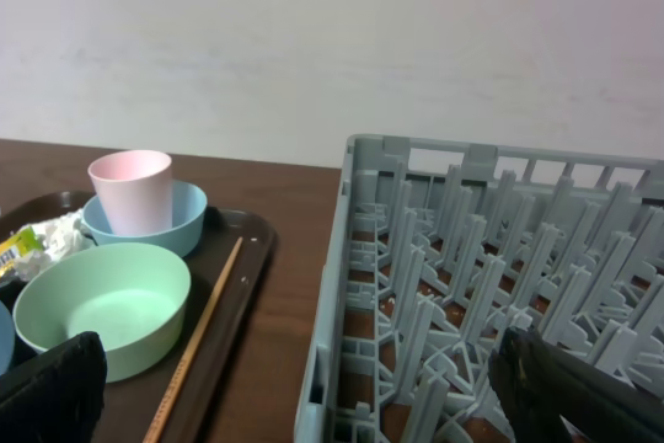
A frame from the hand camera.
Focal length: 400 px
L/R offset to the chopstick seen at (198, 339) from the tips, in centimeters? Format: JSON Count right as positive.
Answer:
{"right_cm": -7.3}
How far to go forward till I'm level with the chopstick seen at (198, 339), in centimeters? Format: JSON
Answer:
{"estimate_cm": 16.8}
